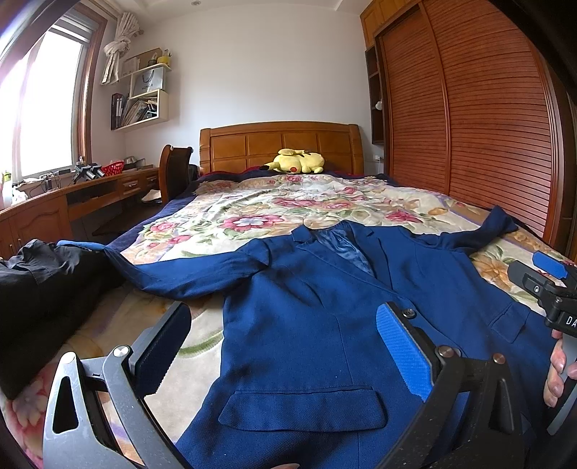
(1) Using depth, how far is the wooden headboard at [281, 144] from the yellow plush toy at [296, 161] in m? Reply in plain English.
Solution: Approximately 0.29m.
(2) Which has more distance from the camera: the dark blue suit jacket at [307, 325] or the surface at [203, 214]? Reply in plain English.
Solution: I think the surface at [203, 214].
(3) So how far away from us is the wooden headboard at [281, 144] in this picture in m? Reply in plain English.
Solution: 1.74m from the camera.
